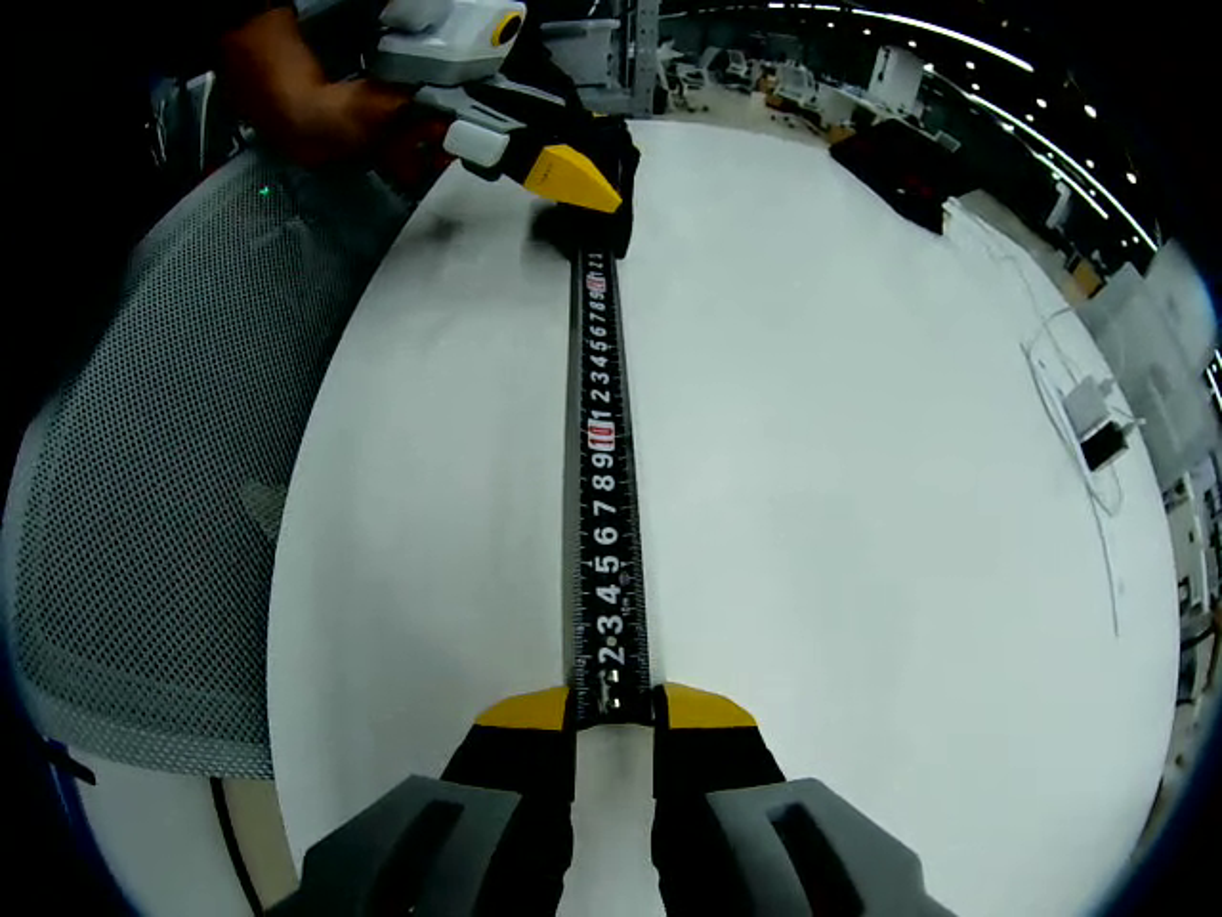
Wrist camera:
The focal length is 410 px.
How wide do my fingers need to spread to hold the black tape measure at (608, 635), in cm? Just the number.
2.3

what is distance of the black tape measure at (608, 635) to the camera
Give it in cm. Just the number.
11.4

